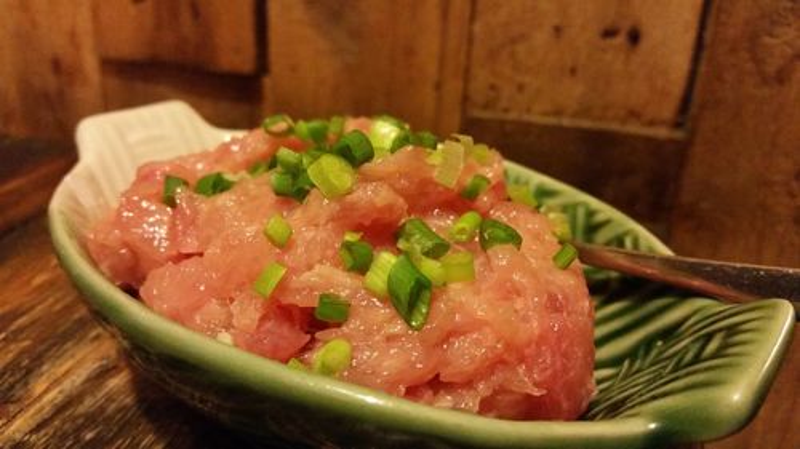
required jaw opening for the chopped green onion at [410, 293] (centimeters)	1
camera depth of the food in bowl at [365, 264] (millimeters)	264
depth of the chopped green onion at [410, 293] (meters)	0.25
